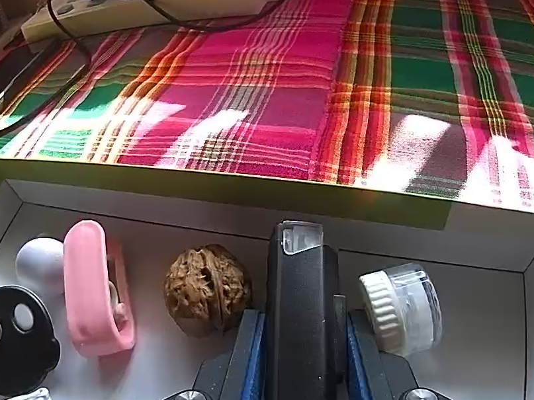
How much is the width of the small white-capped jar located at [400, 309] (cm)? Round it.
About 2 cm, judging by the image.
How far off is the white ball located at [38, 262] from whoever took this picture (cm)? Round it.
The white ball located at [38, 262] sits about 13 cm away.
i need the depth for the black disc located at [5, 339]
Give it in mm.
I'd estimate 115 mm.
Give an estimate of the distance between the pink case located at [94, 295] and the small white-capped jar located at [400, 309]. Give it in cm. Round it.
It's about 9 cm.
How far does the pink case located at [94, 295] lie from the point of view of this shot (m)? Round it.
It's 0.12 m away.
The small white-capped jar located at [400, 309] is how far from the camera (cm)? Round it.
Looks like 10 cm.
